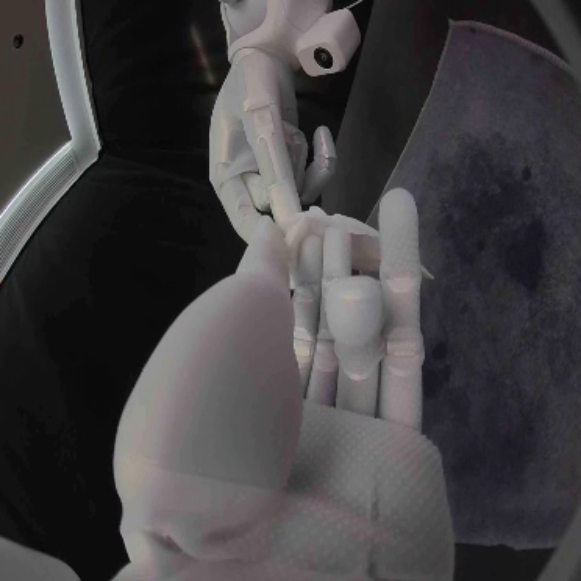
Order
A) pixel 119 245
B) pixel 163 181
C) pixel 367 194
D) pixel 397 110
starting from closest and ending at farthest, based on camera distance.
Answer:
pixel 397 110 < pixel 367 194 < pixel 119 245 < pixel 163 181

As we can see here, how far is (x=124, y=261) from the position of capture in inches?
29.98

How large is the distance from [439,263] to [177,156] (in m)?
1.344

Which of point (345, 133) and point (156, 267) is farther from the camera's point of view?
point (156, 267)

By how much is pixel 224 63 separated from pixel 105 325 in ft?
3.631

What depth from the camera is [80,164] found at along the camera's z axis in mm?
781

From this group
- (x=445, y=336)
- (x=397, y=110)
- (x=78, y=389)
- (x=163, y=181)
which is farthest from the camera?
(x=163, y=181)

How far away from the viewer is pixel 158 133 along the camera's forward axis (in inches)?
37.18

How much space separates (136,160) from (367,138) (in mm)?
1271

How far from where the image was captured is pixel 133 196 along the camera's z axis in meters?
0.890

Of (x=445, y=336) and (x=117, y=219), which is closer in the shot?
(x=445, y=336)

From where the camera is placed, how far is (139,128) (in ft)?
2.946

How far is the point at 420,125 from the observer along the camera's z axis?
0.195 metres

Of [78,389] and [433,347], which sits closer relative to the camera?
[433,347]

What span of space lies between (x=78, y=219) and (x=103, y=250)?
27.8 centimetres

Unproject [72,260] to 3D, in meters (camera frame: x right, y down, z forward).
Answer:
(-1.015, -0.127, 0.655)

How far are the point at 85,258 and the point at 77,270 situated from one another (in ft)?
0.203

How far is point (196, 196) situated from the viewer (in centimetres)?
102.2

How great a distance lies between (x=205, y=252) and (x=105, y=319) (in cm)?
50.6

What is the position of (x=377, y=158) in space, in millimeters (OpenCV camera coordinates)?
(147, -173, 314)

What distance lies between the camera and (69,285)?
61.6cm

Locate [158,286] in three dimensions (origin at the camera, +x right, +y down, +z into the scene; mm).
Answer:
(-554, -16, 783)

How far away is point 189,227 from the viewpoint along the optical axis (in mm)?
943
